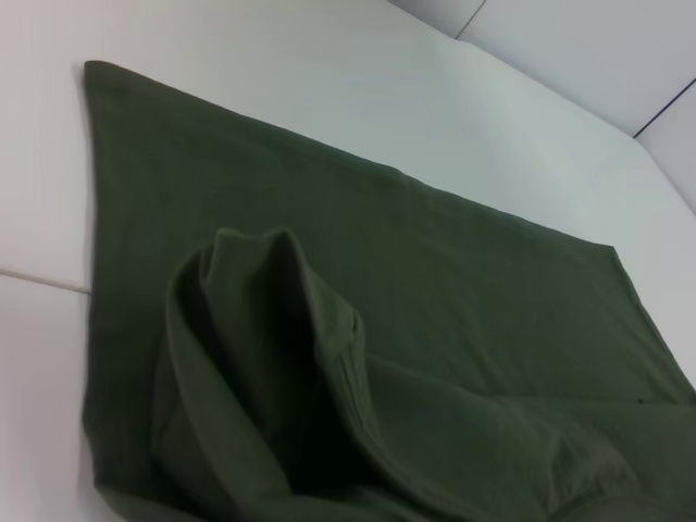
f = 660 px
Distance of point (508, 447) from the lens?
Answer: 14.5 inches
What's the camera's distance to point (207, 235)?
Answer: 14.1 inches
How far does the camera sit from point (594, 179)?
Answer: 32.0 inches
